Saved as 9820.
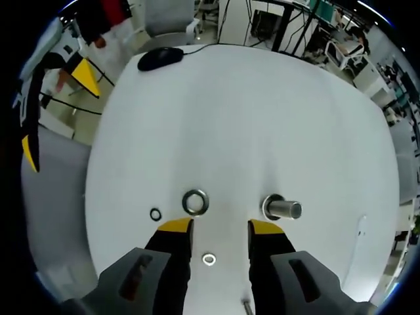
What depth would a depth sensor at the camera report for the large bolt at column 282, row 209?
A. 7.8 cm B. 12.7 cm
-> B. 12.7 cm
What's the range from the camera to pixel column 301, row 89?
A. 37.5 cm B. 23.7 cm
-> B. 23.7 cm
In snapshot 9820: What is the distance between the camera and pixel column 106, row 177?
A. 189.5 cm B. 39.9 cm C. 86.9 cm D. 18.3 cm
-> D. 18.3 cm
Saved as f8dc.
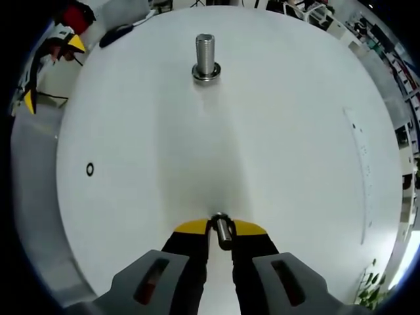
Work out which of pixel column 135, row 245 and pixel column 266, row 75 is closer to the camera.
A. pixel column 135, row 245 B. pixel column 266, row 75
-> A. pixel column 135, row 245
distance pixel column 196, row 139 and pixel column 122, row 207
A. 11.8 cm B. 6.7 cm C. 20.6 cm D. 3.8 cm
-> A. 11.8 cm
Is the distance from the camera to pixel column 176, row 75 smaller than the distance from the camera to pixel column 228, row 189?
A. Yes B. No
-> B. No
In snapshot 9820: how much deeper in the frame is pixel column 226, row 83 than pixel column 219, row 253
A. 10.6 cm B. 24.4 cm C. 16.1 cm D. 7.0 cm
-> D. 7.0 cm
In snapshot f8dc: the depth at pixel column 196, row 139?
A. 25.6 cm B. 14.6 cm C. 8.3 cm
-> B. 14.6 cm
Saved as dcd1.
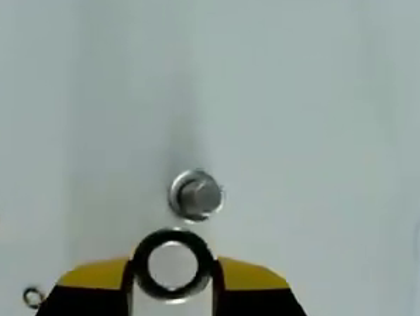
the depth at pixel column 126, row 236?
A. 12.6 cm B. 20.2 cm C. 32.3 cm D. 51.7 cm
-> B. 20.2 cm
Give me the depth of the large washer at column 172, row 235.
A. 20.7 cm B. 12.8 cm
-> B. 12.8 cm
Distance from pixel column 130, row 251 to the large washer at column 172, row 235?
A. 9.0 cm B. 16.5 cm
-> A. 9.0 cm
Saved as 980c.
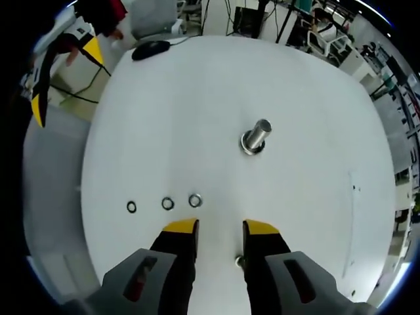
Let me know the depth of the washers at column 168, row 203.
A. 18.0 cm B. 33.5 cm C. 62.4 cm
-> A. 18.0 cm
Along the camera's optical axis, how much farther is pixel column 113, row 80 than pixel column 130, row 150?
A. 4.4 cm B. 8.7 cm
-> A. 4.4 cm
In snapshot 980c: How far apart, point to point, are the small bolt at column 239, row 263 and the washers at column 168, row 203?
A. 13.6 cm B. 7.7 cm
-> A. 13.6 cm
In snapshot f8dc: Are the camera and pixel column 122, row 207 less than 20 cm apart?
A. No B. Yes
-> B. Yes
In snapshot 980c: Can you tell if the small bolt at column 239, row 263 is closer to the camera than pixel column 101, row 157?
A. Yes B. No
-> A. Yes
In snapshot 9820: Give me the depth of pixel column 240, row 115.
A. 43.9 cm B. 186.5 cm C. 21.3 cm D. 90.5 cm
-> C. 21.3 cm
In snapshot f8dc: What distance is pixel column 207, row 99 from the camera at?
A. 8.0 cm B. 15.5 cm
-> B. 15.5 cm
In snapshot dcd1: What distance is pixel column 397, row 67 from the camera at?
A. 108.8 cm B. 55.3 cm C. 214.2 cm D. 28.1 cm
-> D. 28.1 cm
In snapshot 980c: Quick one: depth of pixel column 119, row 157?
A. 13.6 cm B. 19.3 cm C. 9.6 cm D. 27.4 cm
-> B. 19.3 cm
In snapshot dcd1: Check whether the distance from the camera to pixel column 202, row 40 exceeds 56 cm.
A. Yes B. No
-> B. No
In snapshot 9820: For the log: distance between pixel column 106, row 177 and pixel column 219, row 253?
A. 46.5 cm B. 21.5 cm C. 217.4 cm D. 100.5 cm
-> B. 21.5 cm
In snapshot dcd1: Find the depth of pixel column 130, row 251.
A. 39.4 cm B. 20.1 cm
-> B. 20.1 cm
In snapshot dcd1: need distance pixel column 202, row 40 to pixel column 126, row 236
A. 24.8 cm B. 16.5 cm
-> B. 16.5 cm
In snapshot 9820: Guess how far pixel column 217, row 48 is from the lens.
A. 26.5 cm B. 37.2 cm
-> A. 26.5 cm
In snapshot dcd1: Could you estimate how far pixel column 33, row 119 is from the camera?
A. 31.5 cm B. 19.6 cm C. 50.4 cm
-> B. 19.6 cm
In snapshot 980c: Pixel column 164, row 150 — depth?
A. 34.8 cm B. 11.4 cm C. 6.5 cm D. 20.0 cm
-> D. 20.0 cm
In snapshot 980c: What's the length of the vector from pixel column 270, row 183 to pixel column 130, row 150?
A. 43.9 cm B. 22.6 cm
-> B. 22.6 cm
